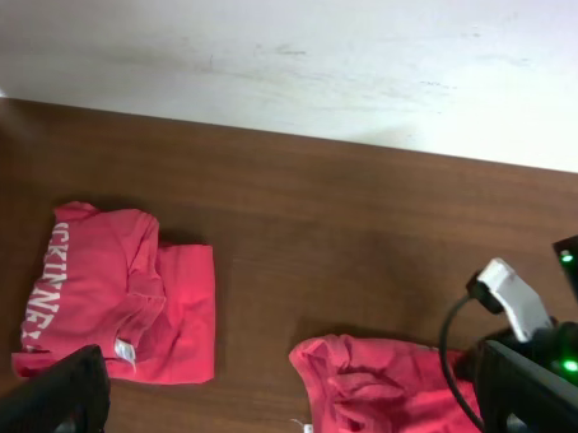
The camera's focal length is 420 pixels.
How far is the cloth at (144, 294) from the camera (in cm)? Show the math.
Real span ~ 21.7 cm
Edge pixels: (33, 288), (212, 298)
Apparent span = sqrt((212 - 33)**2 + (298 - 288)**2) = 179 px
Distance from the camera = focal length * real span / apparent span = 420 * 21.7 / 179 = 50.9 cm
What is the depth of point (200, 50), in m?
0.548
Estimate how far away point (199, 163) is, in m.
0.653
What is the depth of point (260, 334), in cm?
54.1
